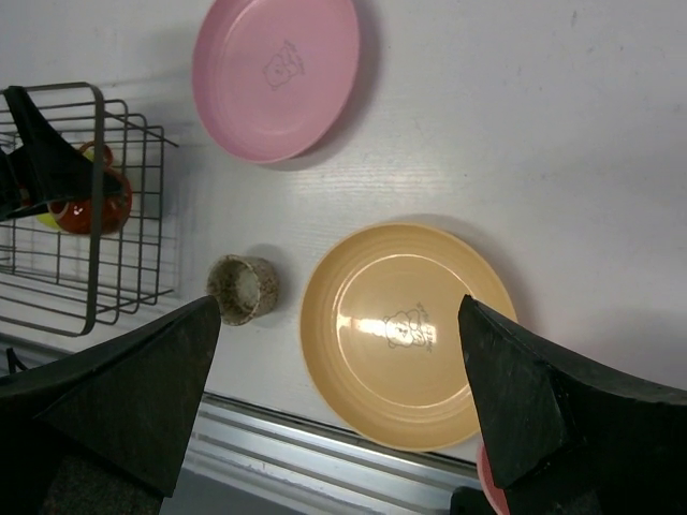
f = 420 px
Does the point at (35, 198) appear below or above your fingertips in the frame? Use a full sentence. In the frame, the point at (35, 198) is above the fingertips.
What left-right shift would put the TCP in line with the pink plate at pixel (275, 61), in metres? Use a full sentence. The TCP must translate sideways to align with the pink plate at pixel (275, 61), by 0.077 m left.
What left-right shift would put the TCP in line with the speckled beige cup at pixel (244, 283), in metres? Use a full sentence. The TCP must translate sideways to align with the speckled beige cup at pixel (244, 283), by 0.114 m left.
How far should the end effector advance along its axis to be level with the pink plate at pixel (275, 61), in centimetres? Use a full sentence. The approach-axis offset between the TCP and the pink plate at pixel (275, 61) is 35.0 cm.
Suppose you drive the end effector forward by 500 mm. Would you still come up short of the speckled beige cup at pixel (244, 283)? no
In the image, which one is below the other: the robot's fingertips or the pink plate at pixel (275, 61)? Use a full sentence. The robot's fingertips appear below the pink plate at pixel (275, 61) in the image.
